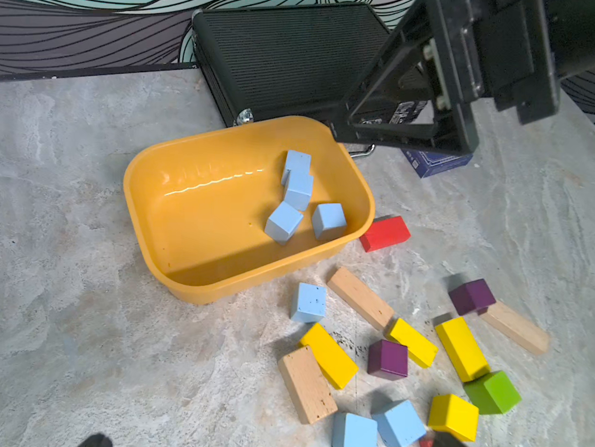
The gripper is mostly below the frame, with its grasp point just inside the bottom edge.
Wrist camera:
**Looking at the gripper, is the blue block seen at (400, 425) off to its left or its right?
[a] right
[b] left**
a

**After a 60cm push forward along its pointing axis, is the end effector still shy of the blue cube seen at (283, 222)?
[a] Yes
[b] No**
b

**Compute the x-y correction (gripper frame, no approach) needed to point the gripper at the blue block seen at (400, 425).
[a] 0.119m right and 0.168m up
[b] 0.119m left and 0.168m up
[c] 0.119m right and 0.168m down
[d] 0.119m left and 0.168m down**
c

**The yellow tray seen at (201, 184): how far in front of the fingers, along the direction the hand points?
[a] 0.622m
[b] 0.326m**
b

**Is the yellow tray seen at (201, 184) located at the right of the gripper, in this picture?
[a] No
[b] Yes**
a

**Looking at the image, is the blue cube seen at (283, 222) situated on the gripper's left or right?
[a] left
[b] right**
b

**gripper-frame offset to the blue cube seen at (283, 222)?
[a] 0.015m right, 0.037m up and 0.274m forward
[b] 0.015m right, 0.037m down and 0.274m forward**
b

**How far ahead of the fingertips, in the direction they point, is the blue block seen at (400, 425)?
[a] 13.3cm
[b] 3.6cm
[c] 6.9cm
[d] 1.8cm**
a

